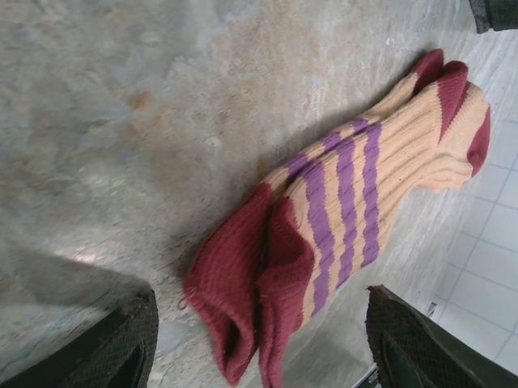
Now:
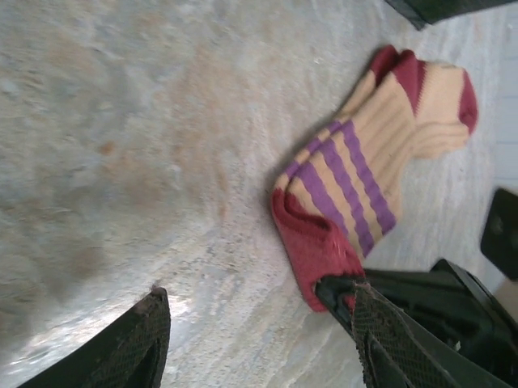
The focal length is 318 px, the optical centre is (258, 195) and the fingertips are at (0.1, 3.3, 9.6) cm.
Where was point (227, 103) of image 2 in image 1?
[291, 70]
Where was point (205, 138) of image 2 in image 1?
[257, 110]
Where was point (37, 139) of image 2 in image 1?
[43, 66]
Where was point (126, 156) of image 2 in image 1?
[162, 116]
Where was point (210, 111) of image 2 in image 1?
[271, 76]
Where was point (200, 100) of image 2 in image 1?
[264, 59]
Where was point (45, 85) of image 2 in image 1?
out of view
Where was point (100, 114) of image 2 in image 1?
[141, 48]
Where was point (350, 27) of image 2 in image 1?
[428, 9]
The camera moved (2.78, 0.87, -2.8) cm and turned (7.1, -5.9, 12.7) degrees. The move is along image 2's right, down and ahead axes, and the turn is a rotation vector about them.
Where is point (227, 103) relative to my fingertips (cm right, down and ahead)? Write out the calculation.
In image 1: (291, 70)
Lens distortion: small
Without the rotation = (291, 70) rotated by (-7.1, 5.9, -12.7) degrees = (299, 105)
Parallax in x = 299 - 227 = 72 px
Pixels from centre = 299 - 258 = 41 px
Depth = (focal length * move right - pixels from centre * move ahead) / parallax = (318 * 2.78 - 41 * (-2.8)) / 72 = (884.04 - (-114.8)) / 72 = 998.84 / 72 = 13.9 cm
Right of the camera = (x - centre x) * depth / focal length = (227 - 258) * 13.9 / 318 = -1.4 cm
Down from the camera = (y - centre y) * depth / focal length = (103 - 195) * 13.9 / 318 = -4.0 cm
Offset = (right, down, depth) - fingertips = (-1.4, -4.0, 13.9) - (0.1, 3.3, 9.6) = (-1.5, -7.3, 4.3) cm
Between the fingers? no
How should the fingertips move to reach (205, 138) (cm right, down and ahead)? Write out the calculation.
In image 1: (257, 110)
Lens distortion: small
Without the rotation = (257, 110) rotated by (-7.1, 5.9, -12.7) degrees = (275, 149)
Parallax in x = 275 - 205 = 70 px
Pixels from centre = 275 - 258 = 17 px
Depth = (focal length * move right - pixels from centre * move ahead) / parallax = (318 * 2.78 - 17 * (-2.8)) / 70 = (884.04 - (-47.6)) / 70 = 931.64 / 70 = 13.3 cm
Right of the camera = (x - centre x) * depth / focal length = (205 - 258) * 13.3 / 318 = -2.2 cm
Down from the camera = (y - centre y) * depth / focal length = (138 - 195) * 13.3 / 318 = -2.4 cm
Offset = (right, down, depth) - fingertips = (-2.2, -2.4, 13.3) - (0.1, 3.3, 9.6) = (-2.3, -5.7, 3.7) cm
Between the fingers? no
